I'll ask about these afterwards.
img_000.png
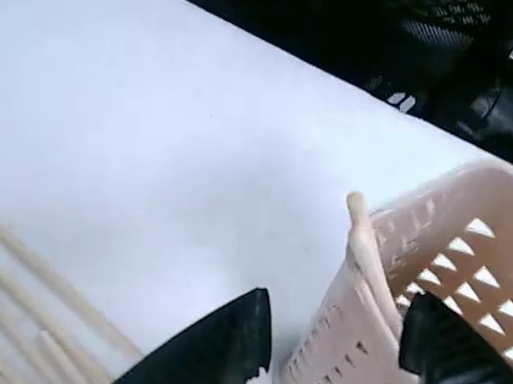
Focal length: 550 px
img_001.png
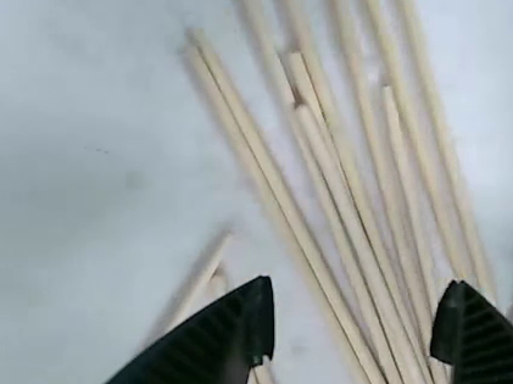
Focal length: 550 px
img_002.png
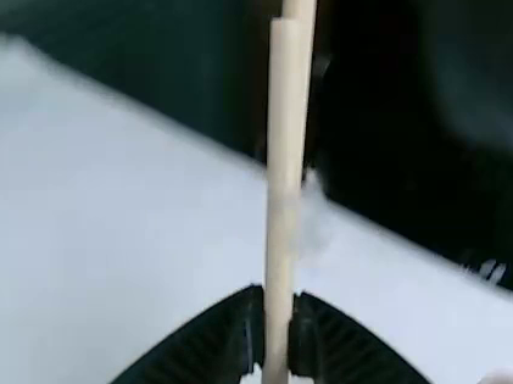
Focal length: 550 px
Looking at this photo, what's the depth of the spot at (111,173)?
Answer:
roughly 57.8cm
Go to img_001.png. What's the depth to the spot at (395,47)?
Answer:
roughly 20.7cm
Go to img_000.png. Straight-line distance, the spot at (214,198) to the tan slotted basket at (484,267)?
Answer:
roughly 16.8cm
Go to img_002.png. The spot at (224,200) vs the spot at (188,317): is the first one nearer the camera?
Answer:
no
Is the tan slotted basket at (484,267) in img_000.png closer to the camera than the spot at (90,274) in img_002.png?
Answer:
yes
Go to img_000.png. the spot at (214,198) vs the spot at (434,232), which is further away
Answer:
the spot at (214,198)
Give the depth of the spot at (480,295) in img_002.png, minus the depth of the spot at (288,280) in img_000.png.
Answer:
14.7cm
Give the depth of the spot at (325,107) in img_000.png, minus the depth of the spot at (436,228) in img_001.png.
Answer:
17.5cm
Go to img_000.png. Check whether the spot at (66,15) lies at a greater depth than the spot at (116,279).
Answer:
yes
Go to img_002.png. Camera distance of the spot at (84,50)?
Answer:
roughly 93.5cm
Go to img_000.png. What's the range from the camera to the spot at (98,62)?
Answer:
roughly 38.8cm
